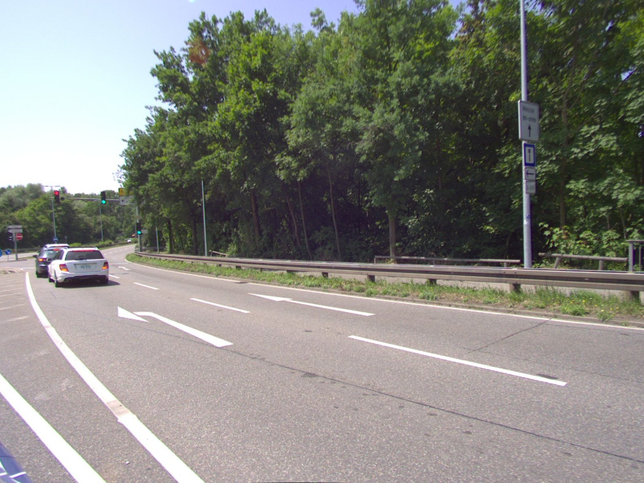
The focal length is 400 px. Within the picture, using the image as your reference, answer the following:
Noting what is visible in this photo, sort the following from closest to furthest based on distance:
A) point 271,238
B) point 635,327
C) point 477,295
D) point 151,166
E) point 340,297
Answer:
point 635,327 < point 477,295 < point 340,297 < point 271,238 < point 151,166

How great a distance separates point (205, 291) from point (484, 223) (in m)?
10.5

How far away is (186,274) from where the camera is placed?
2015 cm

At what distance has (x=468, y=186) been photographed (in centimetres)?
1644

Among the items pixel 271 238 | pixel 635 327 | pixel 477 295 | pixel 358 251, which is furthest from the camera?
pixel 271 238

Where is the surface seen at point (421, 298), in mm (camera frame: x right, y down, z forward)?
(2352, 1314, 9671)

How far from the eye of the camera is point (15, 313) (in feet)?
28.9

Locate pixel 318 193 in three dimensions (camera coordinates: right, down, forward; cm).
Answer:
(-21, -242, 2105)

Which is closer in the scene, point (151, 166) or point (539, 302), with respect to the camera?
point (539, 302)

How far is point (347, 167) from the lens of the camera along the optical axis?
19.7 m

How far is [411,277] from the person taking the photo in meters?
10.3

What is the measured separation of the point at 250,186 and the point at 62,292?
9.19 m

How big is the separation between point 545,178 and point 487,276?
15.8 ft

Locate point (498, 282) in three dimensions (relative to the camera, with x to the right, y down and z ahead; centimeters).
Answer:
(375, 86, 876)

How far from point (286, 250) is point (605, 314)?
15.0m

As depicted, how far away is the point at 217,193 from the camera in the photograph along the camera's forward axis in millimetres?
28726

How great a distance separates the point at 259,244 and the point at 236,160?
7.01 meters

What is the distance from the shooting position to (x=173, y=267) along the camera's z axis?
22838 mm

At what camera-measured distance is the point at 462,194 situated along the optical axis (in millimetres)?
16215

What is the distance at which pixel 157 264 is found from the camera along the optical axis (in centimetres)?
2564

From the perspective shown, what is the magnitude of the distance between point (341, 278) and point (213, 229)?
19.2m

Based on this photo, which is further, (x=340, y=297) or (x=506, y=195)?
(x=506, y=195)
